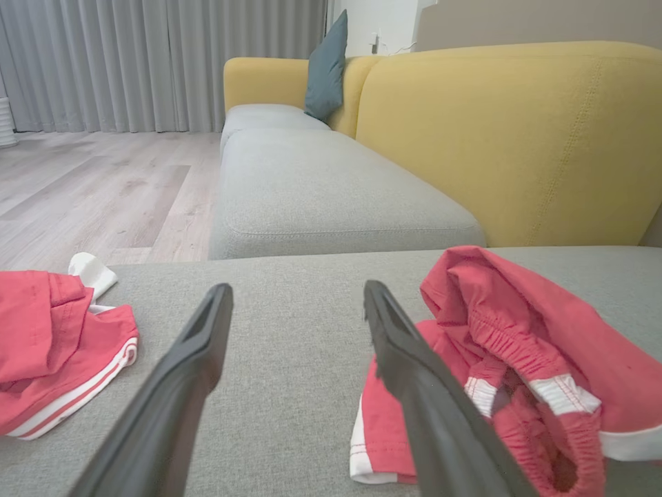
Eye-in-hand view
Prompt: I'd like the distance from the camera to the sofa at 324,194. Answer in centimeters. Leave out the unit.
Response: 71.9

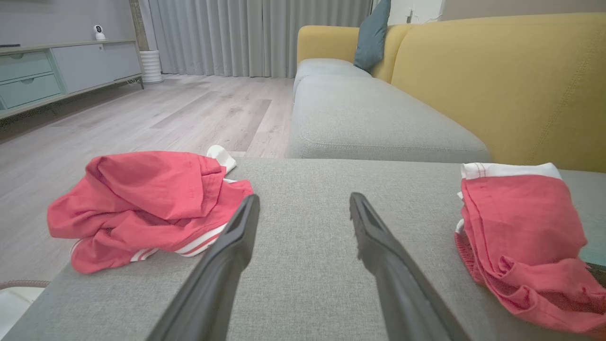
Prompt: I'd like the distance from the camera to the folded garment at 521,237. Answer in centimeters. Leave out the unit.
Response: 18.1

